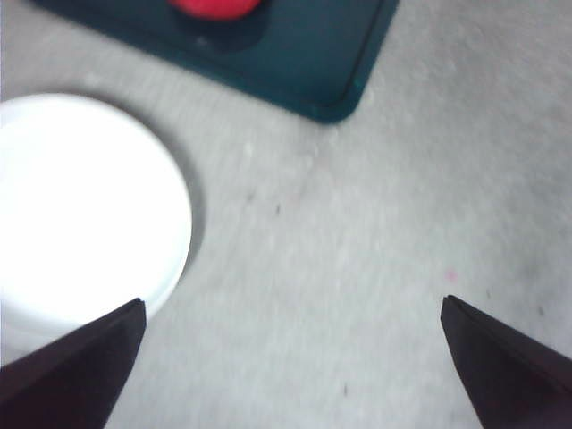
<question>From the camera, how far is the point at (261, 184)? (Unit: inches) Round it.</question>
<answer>About 13 in.</answer>
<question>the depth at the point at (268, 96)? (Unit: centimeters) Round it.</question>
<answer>The point at (268, 96) sits about 31 cm away.</answer>
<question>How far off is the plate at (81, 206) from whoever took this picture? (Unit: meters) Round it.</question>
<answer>It's about 0.31 m away.</answer>
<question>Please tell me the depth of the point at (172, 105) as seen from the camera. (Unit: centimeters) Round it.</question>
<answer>I'd estimate 31 cm.</answer>
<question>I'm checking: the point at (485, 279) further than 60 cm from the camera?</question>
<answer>no</answer>
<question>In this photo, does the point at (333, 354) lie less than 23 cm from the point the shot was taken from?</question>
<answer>no</answer>
